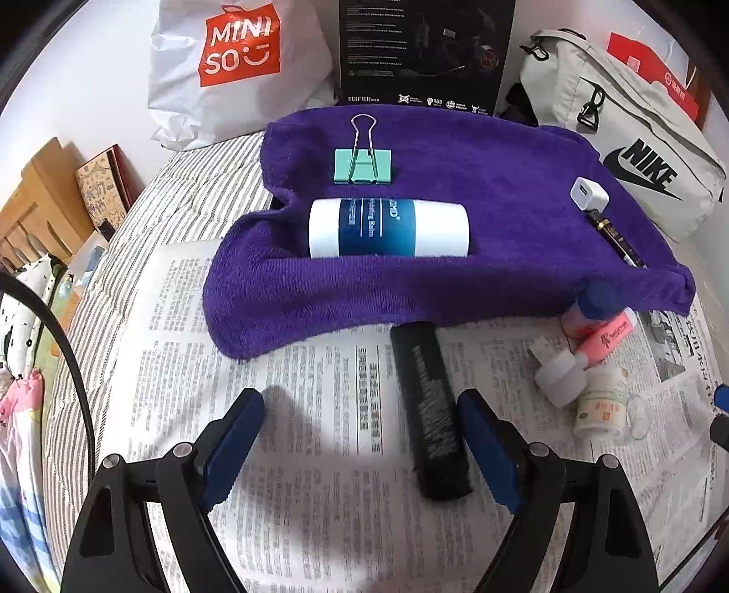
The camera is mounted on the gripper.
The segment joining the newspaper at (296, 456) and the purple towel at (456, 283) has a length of 99 mm.
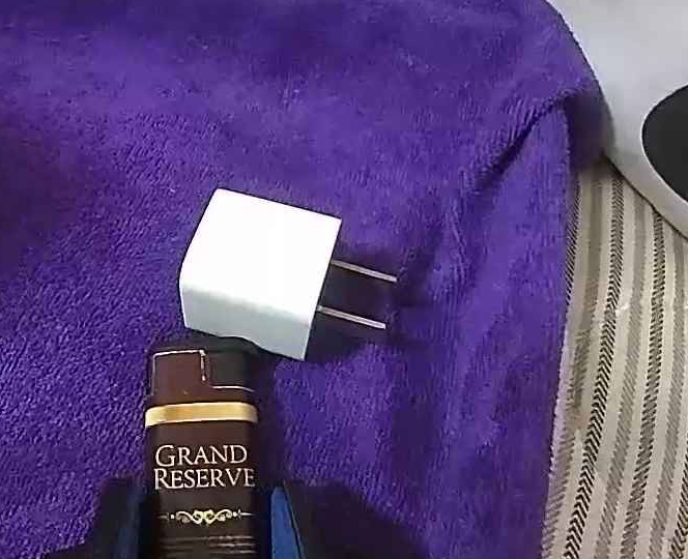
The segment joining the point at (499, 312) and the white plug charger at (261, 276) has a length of 51 mm.
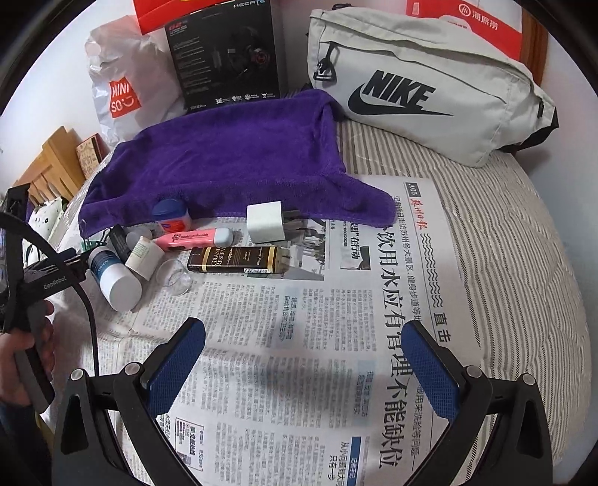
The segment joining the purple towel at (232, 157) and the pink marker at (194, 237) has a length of 130 mm.
